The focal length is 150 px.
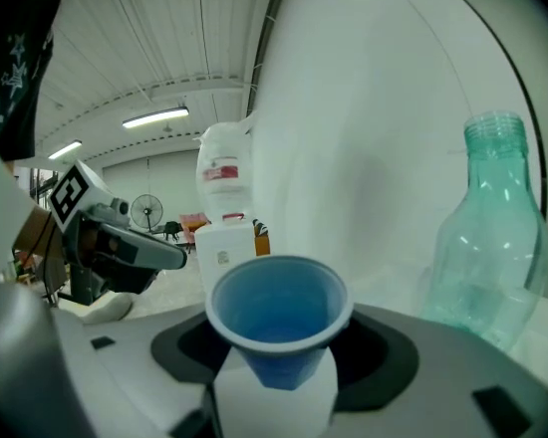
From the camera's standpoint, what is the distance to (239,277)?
0.342ft

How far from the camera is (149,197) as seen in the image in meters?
3.028

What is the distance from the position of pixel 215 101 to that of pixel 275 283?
331.7cm

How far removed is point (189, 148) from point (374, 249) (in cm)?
450.6

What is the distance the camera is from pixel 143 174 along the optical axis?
3.403 m

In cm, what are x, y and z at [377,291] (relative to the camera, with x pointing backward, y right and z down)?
(-22.2, 18.6, 12.9)

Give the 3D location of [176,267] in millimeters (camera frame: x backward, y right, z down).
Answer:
(-156, -116, 56)

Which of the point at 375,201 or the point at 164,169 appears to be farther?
the point at 164,169

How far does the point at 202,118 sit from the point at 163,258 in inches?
150.85

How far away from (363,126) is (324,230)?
1.284 feet

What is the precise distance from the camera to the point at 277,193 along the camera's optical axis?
4.176 ft

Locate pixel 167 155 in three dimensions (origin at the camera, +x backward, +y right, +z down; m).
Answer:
(-3.519, -2.907, -1.758)

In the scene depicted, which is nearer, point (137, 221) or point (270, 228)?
point (270, 228)

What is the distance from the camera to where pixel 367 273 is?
0.369m

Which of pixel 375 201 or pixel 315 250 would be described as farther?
pixel 315 250

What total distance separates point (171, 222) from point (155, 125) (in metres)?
2.432

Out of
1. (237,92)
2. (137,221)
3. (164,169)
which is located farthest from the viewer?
(164,169)

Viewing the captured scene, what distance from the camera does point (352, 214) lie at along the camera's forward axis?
42.2 centimetres

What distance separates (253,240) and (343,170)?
18.63 inches

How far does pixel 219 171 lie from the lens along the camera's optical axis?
0.665m

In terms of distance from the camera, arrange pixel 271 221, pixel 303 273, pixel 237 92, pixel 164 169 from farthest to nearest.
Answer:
1. pixel 164 169
2. pixel 237 92
3. pixel 271 221
4. pixel 303 273

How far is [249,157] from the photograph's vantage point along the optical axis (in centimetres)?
75.1

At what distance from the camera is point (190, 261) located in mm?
2586
